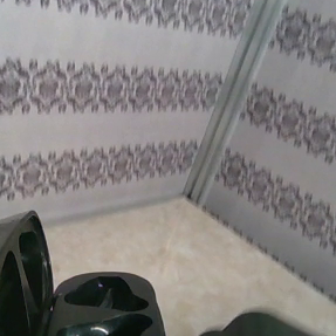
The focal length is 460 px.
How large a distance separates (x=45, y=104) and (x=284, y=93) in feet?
1.422

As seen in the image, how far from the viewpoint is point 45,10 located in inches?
21.56

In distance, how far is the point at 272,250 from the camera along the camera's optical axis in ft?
2.893

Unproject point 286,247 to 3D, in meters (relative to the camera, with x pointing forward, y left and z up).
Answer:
(0.862, -0.212, -0.145)

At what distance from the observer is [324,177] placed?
0.809 m

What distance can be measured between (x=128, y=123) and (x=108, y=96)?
0.241 ft

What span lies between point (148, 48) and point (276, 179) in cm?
34.1

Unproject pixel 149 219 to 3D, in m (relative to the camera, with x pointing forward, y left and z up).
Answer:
(0.789, 0.033, -0.088)

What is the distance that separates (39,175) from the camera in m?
0.660

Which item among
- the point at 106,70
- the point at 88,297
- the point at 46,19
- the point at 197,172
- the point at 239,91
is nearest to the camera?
the point at 88,297

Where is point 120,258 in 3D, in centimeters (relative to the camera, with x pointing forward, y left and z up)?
(65.9, 6.9, -13.0)

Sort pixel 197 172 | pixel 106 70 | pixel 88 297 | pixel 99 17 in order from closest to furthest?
pixel 88 297
pixel 99 17
pixel 106 70
pixel 197 172

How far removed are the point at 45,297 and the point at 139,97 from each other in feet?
2.196

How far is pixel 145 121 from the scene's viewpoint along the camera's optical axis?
77.8 centimetres

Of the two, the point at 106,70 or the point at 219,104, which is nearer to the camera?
the point at 106,70

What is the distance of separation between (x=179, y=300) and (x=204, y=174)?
0.370 m

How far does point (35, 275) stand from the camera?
88mm

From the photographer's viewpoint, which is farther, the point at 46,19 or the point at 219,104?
the point at 219,104

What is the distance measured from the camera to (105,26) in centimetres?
62.7

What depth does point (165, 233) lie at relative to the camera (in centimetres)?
76.5

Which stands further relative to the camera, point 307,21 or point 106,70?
point 307,21

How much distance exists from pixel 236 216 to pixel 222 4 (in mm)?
391

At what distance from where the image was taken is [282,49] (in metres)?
0.838
